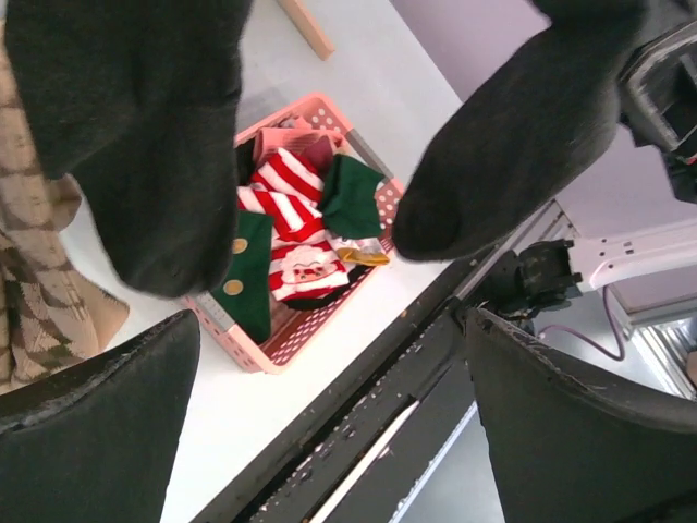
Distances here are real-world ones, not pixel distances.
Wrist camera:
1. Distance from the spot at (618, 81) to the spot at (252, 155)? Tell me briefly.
39.5 centimeters or so.
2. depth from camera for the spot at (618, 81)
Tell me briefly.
Approximately 18.6 centimeters.
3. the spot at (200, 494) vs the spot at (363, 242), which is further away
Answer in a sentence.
I'd go with the spot at (363, 242).
